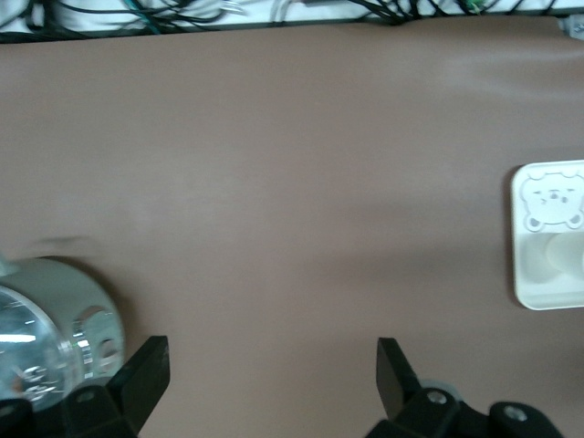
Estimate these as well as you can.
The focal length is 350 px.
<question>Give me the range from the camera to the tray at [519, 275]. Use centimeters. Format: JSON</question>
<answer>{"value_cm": 53.4}</answer>
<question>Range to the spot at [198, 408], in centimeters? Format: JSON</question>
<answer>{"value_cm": 54.3}</answer>
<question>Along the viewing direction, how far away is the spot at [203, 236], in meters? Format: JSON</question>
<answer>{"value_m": 0.532}</answer>
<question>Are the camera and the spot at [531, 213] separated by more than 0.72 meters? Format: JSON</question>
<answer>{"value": false}</answer>
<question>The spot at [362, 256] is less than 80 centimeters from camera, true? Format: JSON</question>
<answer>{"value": true}</answer>
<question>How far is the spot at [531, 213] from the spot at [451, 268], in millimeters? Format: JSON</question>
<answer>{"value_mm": 147}</answer>
